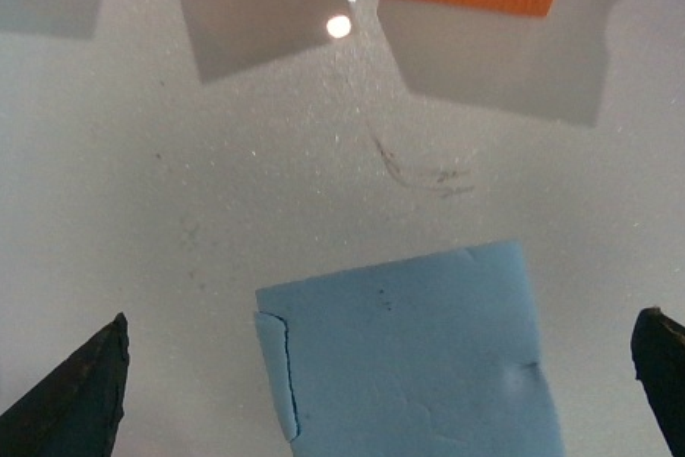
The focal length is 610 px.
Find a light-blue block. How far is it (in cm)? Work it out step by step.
Pixel: (413, 401)
Endpoints: (292, 444), (547, 391)
Apparent span = √((547 - 292)² + (444 - 391)²) = 260 px
Real span ≈ 5.2 cm
Depth = focal length × real span / apparent span = 610 × 5.2 / 260 = 12.2 cm
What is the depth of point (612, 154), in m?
0.185
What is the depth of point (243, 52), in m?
0.216
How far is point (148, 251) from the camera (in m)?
0.211
